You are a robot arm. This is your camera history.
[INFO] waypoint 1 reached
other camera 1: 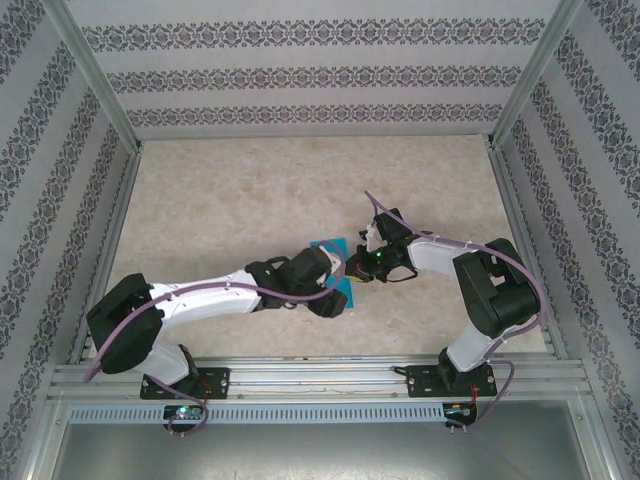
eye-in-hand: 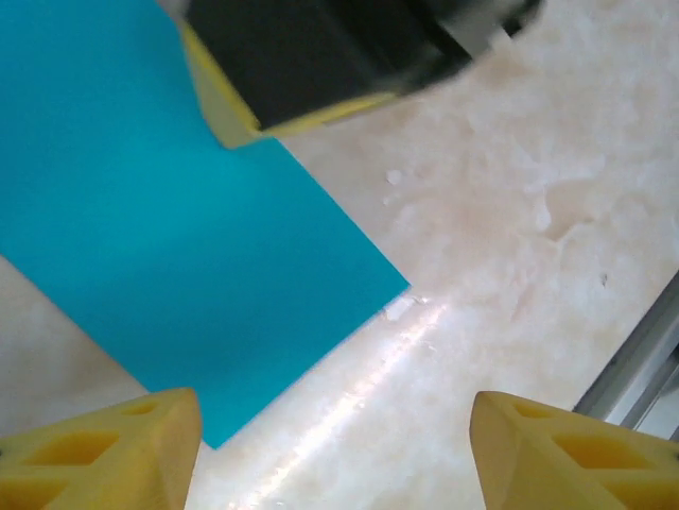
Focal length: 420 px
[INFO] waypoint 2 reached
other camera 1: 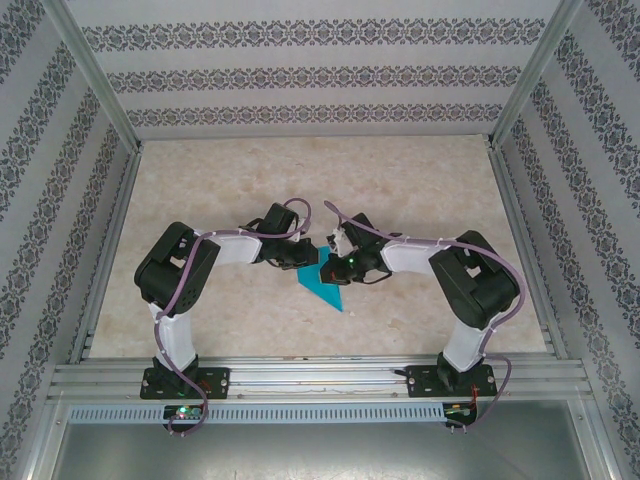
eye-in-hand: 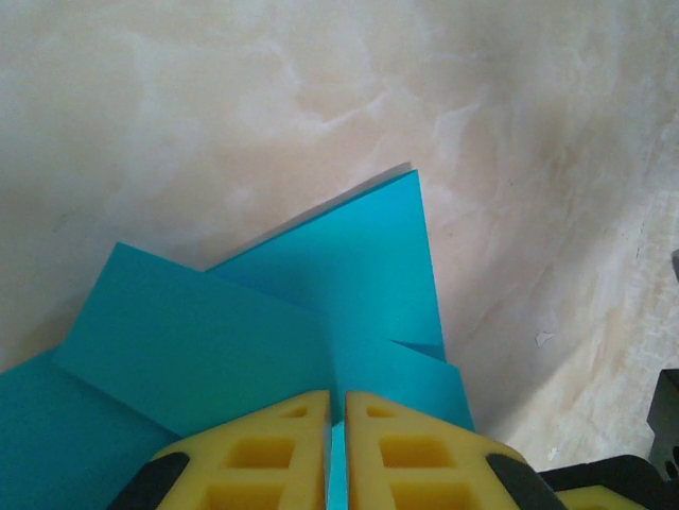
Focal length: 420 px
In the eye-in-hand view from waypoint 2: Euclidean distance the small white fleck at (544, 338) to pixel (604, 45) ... 11.5cm
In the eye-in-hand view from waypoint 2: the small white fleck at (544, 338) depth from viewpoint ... 16.8cm
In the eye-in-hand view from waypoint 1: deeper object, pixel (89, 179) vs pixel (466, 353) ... Pixel (466, 353)
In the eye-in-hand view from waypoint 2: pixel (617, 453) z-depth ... 28.2cm
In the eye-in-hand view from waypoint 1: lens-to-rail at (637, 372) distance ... 21.7cm
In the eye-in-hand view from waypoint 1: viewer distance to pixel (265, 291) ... 16.6cm
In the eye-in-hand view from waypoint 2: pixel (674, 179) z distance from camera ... 25.5cm
